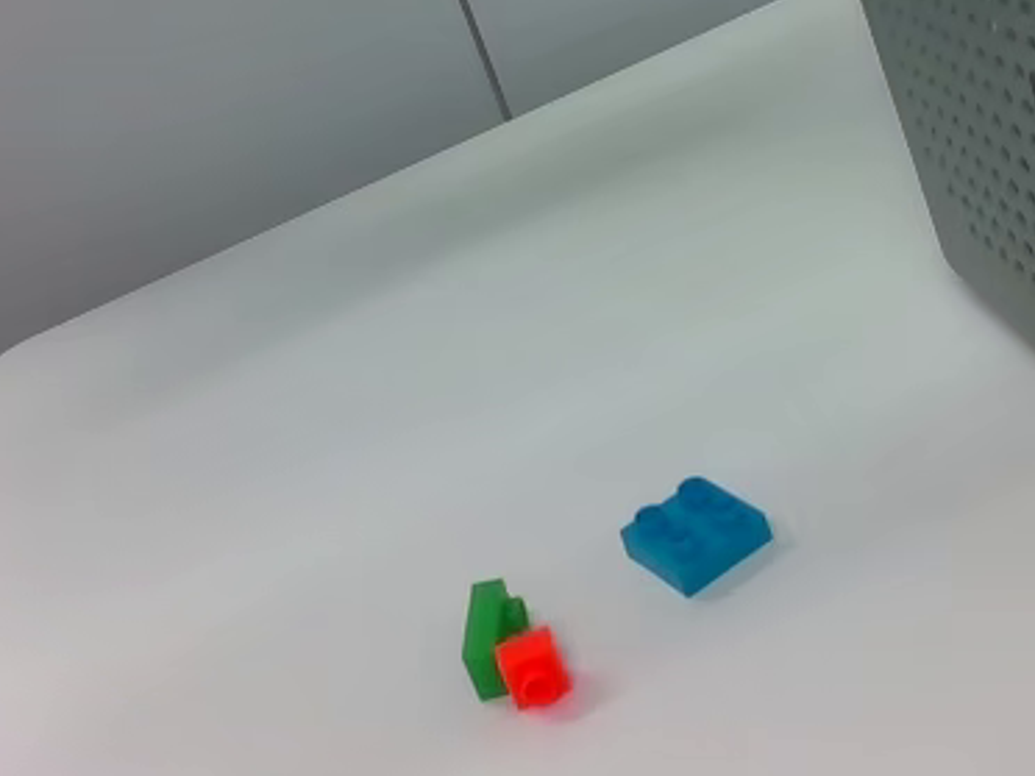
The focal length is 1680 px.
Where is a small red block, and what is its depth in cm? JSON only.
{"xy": [527, 660], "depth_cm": 46.0}
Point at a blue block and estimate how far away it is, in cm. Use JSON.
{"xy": [688, 538], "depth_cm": 49.1}
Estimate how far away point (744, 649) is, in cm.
45.5
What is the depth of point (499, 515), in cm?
55.3
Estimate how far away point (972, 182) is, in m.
0.51
